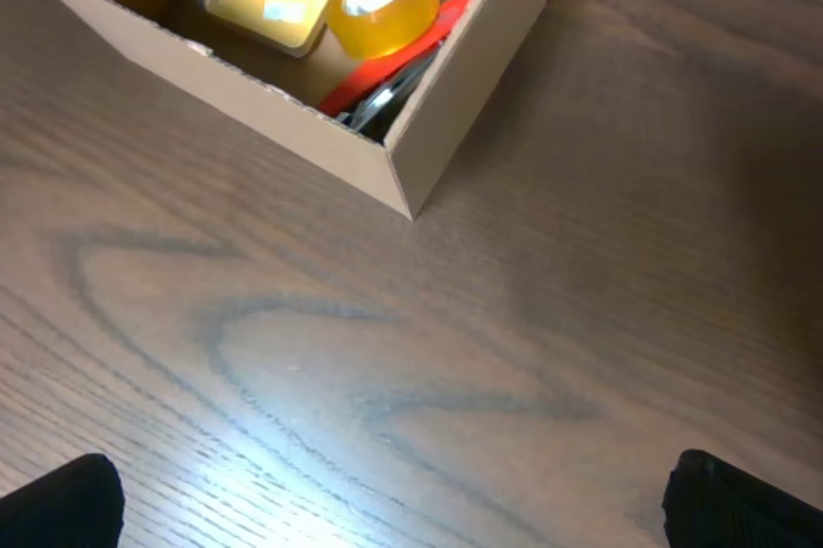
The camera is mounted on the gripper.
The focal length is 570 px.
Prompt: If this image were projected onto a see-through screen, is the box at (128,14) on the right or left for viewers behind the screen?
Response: Right

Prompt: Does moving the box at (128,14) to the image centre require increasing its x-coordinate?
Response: Yes

